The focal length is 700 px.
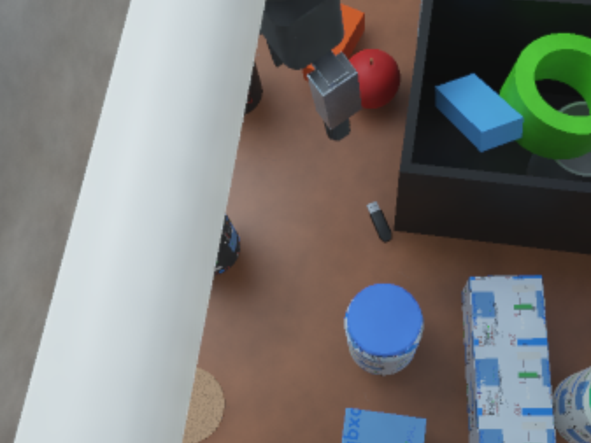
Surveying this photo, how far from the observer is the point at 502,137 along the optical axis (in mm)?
683

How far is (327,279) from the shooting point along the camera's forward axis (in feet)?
2.62

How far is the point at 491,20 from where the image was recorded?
733 mm

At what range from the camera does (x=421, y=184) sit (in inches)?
26.40

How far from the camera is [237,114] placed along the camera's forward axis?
30.3cm

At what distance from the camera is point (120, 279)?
0.25 meters

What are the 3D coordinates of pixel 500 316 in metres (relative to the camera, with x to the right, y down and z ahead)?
(0.205, 0.095, 0.697)

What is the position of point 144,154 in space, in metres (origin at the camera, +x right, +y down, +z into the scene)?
(-0.057, -0.025, 0.270)

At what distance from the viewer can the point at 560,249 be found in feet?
2.55

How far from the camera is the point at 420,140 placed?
33.10 inches

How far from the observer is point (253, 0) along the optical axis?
12.64 inches
